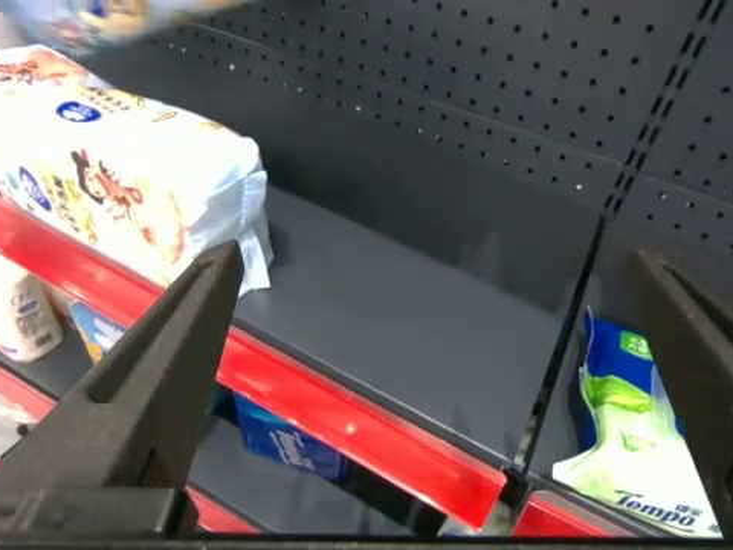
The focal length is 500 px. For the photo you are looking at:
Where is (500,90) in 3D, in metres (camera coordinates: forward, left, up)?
(0.462, -0.125, 0.171)

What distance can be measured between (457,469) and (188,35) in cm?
59.1

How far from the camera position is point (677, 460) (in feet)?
0.803

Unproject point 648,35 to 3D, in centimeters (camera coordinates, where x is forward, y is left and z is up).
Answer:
(38.2, -22.1, 18.8)

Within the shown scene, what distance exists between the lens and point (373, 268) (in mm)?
393

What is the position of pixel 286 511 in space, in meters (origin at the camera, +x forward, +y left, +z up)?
(0.658, 0.102, -0.306)

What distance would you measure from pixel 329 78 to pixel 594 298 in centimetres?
36.1

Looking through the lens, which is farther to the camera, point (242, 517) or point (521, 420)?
point (242, 517)

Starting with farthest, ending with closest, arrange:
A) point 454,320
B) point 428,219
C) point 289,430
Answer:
point 289,430, point 428,219, point 454,320

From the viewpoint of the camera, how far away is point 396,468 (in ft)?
1.012

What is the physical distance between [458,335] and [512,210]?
0.166 meters

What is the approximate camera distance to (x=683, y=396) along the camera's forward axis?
0.096 meters

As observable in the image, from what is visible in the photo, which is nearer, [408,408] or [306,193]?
[408,408]

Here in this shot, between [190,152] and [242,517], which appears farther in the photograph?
[242,517]

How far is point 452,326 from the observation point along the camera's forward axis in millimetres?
357

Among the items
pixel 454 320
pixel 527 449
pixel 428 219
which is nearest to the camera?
pixel 527 449

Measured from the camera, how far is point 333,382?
1.069ft

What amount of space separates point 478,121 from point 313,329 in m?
0.278

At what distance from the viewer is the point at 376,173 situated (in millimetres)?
485

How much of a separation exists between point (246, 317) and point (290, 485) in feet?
1.366

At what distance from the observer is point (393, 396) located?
31.3 centimetres

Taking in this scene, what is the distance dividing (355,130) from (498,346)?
30.4 cm

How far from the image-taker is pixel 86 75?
1.171 ft
